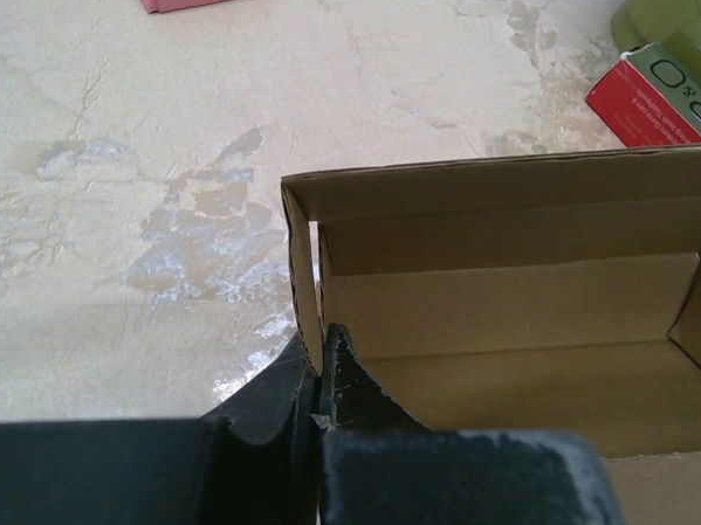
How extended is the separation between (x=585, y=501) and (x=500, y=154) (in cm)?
30.1

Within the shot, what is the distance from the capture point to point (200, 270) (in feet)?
0.760

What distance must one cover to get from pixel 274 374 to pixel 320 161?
7.54 inches

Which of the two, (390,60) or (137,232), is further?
(390,60)

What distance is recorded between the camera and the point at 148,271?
226 mm

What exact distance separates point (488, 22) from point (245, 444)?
1.304 ft

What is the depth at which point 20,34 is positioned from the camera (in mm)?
265

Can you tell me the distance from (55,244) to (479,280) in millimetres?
205

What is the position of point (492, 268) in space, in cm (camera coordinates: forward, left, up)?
(20.9, -6.5, -0.3)

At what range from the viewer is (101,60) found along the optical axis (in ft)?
0.885

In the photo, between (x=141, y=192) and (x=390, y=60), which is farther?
(x=390, y=60)

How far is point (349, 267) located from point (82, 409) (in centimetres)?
13.1

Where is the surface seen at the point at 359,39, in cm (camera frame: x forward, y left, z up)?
(32.1, -0.7, 15.8)

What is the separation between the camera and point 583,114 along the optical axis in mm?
339

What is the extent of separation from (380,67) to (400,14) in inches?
2.37

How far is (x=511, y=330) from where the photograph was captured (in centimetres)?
21.9

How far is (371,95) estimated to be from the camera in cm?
30.2

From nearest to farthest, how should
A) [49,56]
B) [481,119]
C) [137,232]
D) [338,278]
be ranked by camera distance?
1. [338,278]
2. [137,232]
3. [49,56]
4. [481,119]

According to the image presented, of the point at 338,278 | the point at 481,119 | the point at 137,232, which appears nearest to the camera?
the point at 338,278

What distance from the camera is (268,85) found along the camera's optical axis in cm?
28.8

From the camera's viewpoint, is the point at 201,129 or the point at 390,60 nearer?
the point at 201,129

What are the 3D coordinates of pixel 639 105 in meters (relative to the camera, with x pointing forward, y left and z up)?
(0.314, -0.202, 0.110)

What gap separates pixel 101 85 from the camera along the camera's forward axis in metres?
0.263
